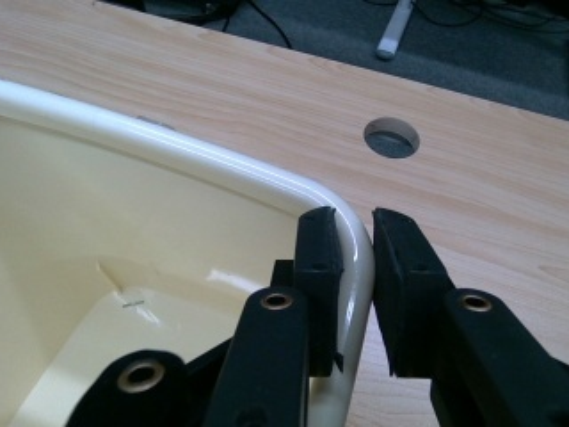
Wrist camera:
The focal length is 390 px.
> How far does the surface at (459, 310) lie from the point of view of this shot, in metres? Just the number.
0.064
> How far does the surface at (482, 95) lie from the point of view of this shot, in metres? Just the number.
1.349
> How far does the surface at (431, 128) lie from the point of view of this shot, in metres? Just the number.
0.342
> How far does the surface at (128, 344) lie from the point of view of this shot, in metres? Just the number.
0.231
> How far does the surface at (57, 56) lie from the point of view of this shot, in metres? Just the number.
0.390
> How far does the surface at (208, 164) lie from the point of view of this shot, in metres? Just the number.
0.112
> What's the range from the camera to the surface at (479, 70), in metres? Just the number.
1.431
